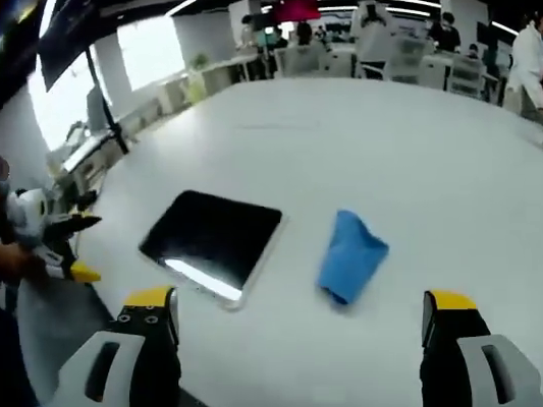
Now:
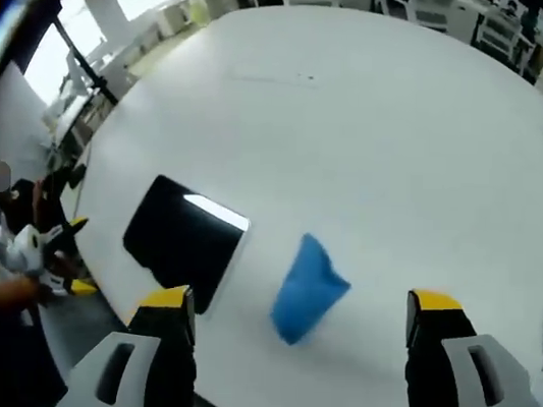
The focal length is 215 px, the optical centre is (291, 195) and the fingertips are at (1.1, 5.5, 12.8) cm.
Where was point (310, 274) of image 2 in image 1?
[351, 238]
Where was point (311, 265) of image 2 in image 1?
[350, 231]
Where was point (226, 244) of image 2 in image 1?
[263, 231]
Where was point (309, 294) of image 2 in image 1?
[353, 255]
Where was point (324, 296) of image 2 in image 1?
[368, 257]
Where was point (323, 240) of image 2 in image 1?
[357, 213]
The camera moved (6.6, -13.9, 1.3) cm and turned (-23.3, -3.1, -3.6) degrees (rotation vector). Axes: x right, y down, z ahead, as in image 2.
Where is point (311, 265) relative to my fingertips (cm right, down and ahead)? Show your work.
In image 1: (350, 231)
Lens distortion: small
Without the rotation = (350, 231) rotated by (23.3, 3.1, 3.6) degrees = (364, 146)
Parallax in y = 146 - 265 = -119 px
Pixels from centre = 146 - 195 = -49 px
Depth = (focal length * move down - pixels from centre * move ahead) / parallax = (215 * (-13.9) - (-49) * 1.3) / (-119) = (-2988.5 - (-63.7)) / (-119) = -2924.8 / (-119) = 24.6 cm
Right of the camera ~ 2.3 cm
Down from the camera ~ 8.3 cm
From the fingertips = (right, down, depth) - fingertips = (2.3, 8.3, 24.6) - (1.1, 5.5, 12.8) = (1.2, 2.8, 11.8) cm
Between the fingers? no
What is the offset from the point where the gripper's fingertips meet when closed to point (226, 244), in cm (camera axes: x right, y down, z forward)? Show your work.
In image 1: (263, 231)
Lens distortion: small
Without the rotation = (263, 231) rotated by (23.3, 3.1, 3.6) degrees = (275, 141)
Parallax in y = 141 - 244 = -103 px
Pixels from centre = 141 - 195 = -54 px
Depth = (focal length * move down - pixels from centre * move ahead) / parallax = (215 * (-13.9) - (-54) * 1.3) / (-103) = (-2988.5 - (-70.2)) / (-103) = -2918.3 / (-103) = 28.3 cm
Right of the camera ~ -9.0 cm
Down from the camera ~ 6.8 cm
From the fingertips = (right, down, depth) - fingertips = (-9.0, 6.8, 28.3) - (1.1, 5.5, 12.8) = (-10.1, 1.3, 15.5) cm
Between the fingers? no
